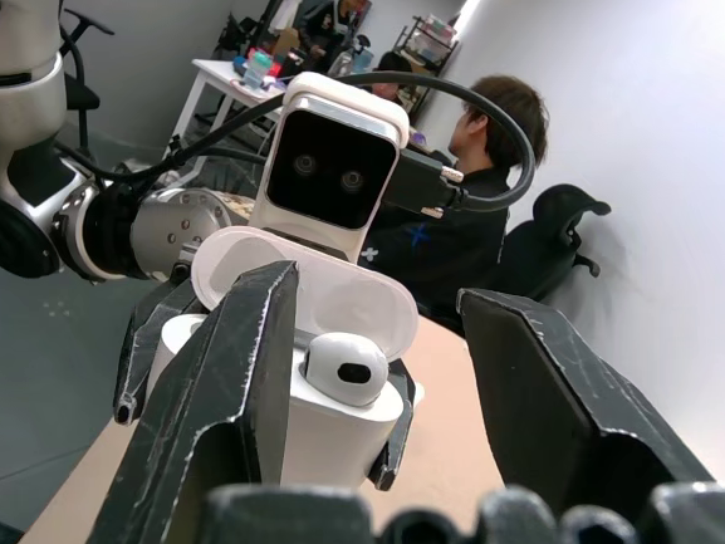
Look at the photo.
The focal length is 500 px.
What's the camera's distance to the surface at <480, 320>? About 0.093 metres
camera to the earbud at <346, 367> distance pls About 0.106 metres
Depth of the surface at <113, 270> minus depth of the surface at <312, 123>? About 0.142 metres
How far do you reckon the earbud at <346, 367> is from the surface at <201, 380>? About 0.049 metres
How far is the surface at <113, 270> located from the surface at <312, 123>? About 0.202 metres
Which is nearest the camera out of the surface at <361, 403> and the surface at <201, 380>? The surface at <201, 380>
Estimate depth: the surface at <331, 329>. About 0.113 metres
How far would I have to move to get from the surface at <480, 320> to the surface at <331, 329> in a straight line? About 0.036 metres
